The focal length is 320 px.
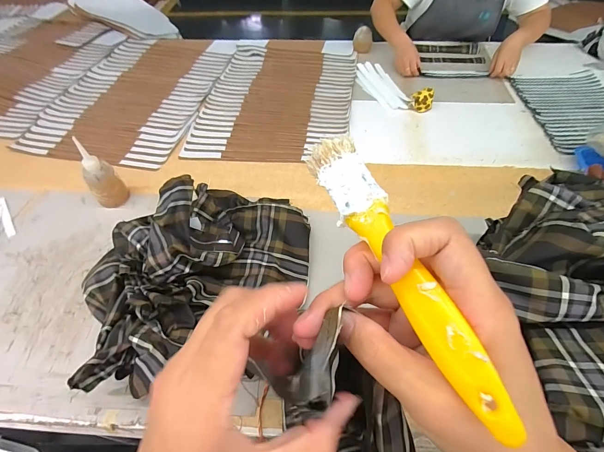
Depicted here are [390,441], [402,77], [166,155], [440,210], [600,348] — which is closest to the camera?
[390,441]

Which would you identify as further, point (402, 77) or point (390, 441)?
point (402, 77)

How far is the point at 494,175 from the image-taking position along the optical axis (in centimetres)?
74.0

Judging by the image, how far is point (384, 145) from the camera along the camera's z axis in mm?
825

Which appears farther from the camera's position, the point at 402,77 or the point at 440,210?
the point at 402,77

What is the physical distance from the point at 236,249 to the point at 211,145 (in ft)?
1.255

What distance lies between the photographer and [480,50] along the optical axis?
107.0 cm

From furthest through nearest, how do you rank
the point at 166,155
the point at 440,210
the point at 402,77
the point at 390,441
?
the point at 402,77 > the point at 166,155 > the point at 440,210 > the point at 390,441

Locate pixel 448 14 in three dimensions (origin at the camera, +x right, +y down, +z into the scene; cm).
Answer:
(47.6, -69.0, 103.7)

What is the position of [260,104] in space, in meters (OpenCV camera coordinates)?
(-0.122, -0.361, 0.941)

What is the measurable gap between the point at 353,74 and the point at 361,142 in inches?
13.04

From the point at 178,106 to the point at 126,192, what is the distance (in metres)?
0.343

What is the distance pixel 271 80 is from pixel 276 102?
11.1 cm

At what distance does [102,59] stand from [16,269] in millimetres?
818

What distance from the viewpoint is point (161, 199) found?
52.8cm

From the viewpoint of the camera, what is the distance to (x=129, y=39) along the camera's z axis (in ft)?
3.844

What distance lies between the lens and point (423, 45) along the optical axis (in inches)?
43.02

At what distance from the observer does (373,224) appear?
16.0 cm

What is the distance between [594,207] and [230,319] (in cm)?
46.9

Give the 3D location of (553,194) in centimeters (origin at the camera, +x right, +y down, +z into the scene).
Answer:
(31.6, -3.9, 40.1)

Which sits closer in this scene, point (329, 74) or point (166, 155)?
point (166, 155)

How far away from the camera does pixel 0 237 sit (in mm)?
652

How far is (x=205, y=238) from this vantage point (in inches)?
22.53
